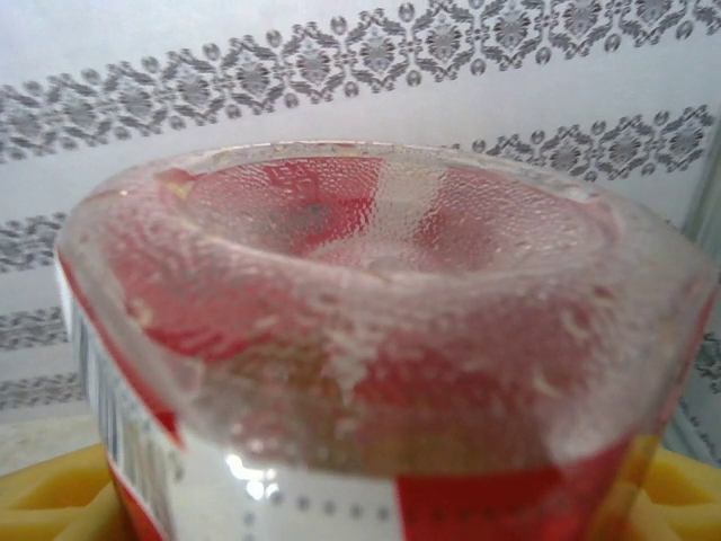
d(pixel 650,143, pixel 677,67) (m) = 0.074
depth reading for pixel 21,59 (m) = 0.408
pixel 306,20 distance from lens (m) = 0.388
pixel 659,73 camera depth (m) = 0.414
pixel 579,154 distance from viewpoint (m) = 0.465
pixel 650,143 depth from viewpoint (m) = 0.456
